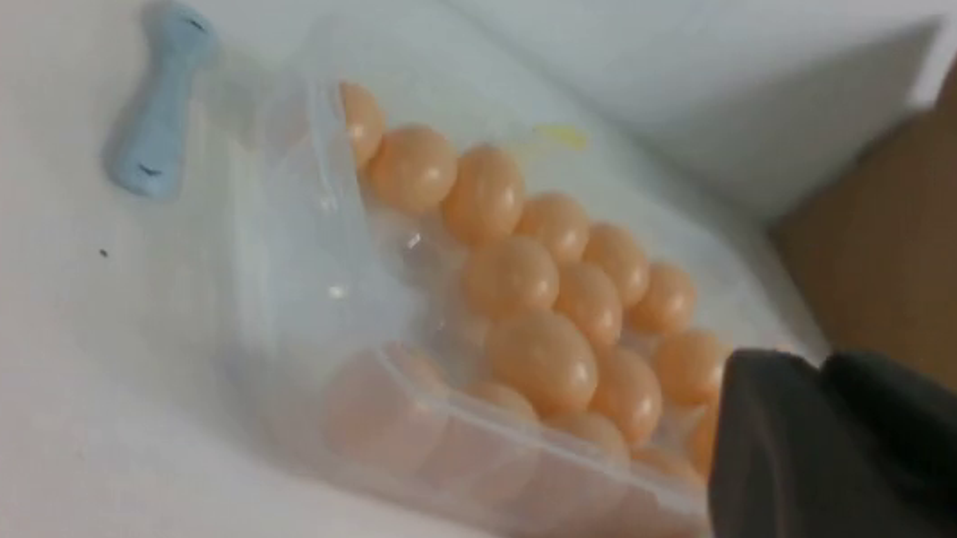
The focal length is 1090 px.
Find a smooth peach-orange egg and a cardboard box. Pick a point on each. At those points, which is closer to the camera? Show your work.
Smooth peach-orange egg: pixel (413, 167), depth ≈ 49.3 cm
Cardboard box: pixel (879, 250), depth ≈ 86.3 cm
Compare the depths: 49.3 < 86.3
Closer to the camera: smooth peach-orange egg
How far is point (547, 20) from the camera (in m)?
0.819
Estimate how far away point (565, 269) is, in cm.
53.8
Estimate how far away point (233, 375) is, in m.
0.373
